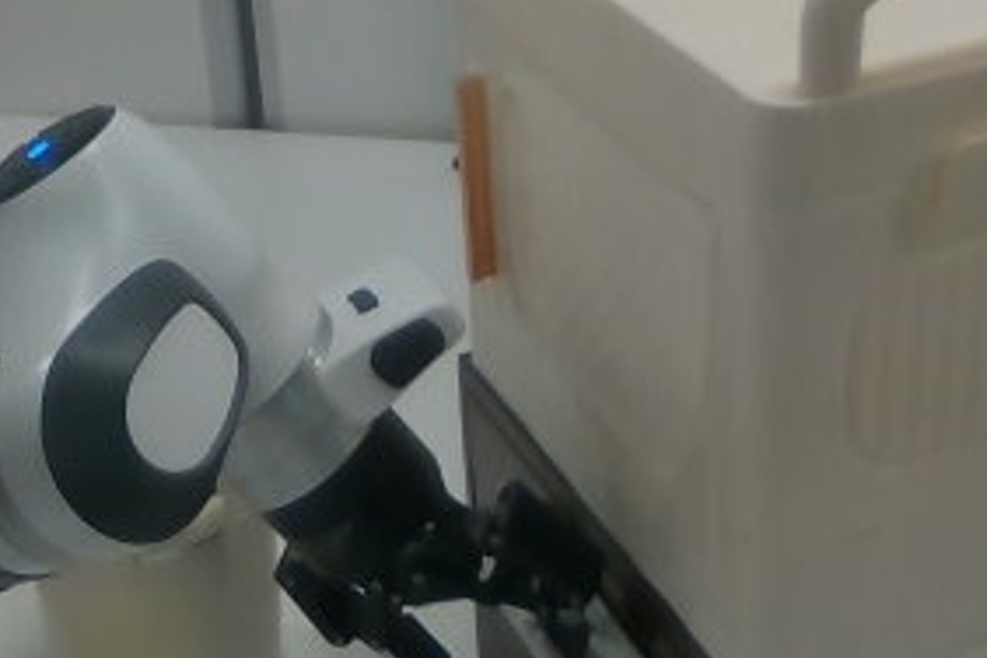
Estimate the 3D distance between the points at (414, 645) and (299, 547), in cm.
12.5
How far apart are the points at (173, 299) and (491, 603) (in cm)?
23.0
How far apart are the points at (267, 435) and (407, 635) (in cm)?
19.0
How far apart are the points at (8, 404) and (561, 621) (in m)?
0.298
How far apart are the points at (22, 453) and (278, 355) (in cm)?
13.4
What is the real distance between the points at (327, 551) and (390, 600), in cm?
7.2
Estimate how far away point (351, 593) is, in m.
1.028
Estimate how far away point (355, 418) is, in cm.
88.1
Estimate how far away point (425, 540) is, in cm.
93.3
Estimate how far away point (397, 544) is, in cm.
91.8
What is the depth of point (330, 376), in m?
0.871
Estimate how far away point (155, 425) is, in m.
0.787
